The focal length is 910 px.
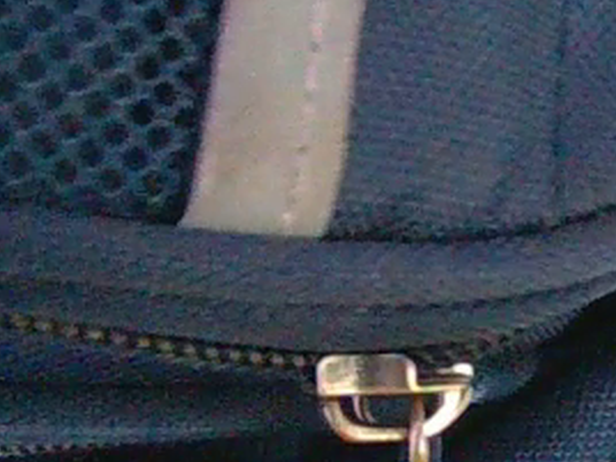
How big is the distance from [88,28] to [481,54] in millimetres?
31

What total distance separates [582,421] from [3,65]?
0.066 metres

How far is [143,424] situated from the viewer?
3.21 inches

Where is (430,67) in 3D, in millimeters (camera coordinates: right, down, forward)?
(10, -13, 72)

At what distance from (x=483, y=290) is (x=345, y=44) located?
0.076 ft

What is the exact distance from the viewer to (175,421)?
3.24 inches

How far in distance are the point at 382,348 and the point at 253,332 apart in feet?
0.038

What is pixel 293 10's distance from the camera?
69 mm

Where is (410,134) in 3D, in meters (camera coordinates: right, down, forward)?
(0.008, -0.008, 0.071)

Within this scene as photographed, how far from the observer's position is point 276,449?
0.098 m

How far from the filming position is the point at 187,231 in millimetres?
70

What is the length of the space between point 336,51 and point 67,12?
20mm

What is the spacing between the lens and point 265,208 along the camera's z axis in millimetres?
71

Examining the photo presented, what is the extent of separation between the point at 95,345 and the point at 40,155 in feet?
0.057

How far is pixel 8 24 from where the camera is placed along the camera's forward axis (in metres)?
0.066

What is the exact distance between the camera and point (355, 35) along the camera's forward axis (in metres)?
0.070

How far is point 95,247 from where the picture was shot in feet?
0.225

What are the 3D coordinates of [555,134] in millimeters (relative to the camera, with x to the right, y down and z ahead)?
(21, -8, 76)
